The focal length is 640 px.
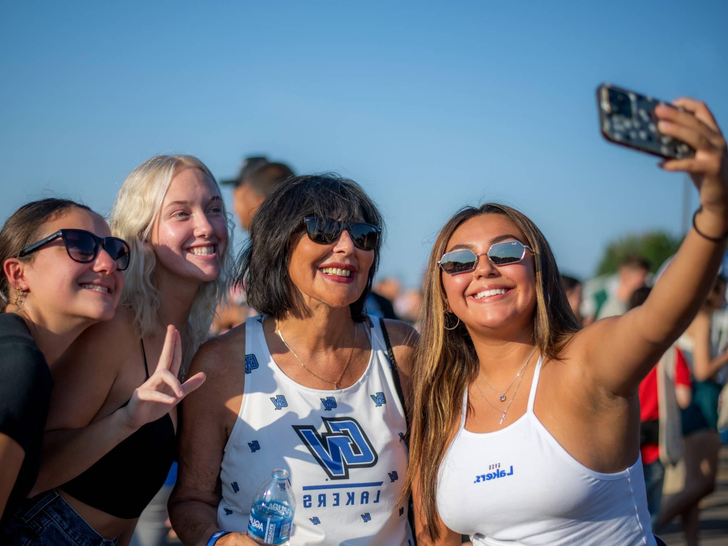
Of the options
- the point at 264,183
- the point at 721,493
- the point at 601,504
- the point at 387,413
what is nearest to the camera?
the point at 601,504

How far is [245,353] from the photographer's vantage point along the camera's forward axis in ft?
9.86

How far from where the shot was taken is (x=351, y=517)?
9.07 ft

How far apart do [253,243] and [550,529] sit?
6.30 feet

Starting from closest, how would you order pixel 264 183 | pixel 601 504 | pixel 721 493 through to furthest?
1. pixel 601 504
2. pixel 264 183
3. pixel 721 493

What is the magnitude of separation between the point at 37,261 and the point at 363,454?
1.58m

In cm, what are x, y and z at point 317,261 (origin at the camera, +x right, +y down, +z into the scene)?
(-22, -5, 303)

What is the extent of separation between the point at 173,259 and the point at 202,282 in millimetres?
291

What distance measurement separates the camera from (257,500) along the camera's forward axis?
2473mm

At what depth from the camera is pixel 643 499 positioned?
2.57m

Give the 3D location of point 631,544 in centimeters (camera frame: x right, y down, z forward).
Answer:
(103, 105, 249)

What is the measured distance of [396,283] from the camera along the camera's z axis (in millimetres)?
15810

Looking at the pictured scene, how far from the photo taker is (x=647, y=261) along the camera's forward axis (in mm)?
8286

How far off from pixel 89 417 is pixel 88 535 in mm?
480

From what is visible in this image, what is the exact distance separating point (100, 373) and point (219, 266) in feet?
2.83

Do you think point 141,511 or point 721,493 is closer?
point 141,511

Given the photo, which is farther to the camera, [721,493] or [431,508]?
[721,493]

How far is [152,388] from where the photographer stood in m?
2.46

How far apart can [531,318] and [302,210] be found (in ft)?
3.87

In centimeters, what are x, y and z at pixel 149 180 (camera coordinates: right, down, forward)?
(-105, -45, 314)

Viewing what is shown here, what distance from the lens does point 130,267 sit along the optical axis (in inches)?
116

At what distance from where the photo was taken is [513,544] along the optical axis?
2.52 metres

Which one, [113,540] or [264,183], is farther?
[264,183]
